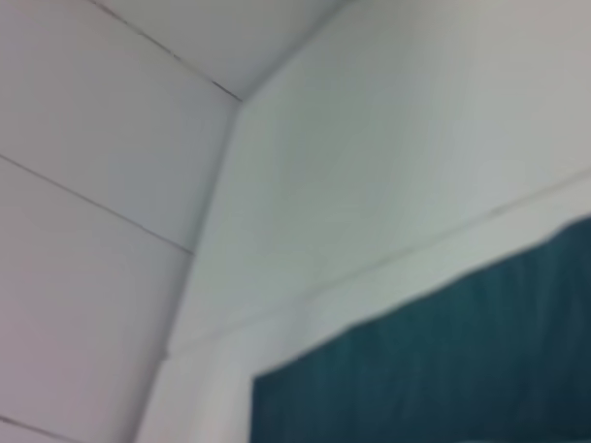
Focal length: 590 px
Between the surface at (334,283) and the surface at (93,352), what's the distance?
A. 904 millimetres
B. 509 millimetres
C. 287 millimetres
B. 509 millimetres

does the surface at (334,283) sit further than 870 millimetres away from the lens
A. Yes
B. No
B. No

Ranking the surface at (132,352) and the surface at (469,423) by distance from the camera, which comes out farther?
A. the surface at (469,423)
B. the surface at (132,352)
B. the surface at (132,352)

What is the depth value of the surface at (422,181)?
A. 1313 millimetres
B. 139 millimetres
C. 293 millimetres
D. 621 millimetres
D. 621 millimetres

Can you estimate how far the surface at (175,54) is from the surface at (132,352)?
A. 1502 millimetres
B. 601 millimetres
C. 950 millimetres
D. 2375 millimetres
B. 601 millimetres

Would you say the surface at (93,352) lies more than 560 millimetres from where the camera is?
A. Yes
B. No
A. Yes

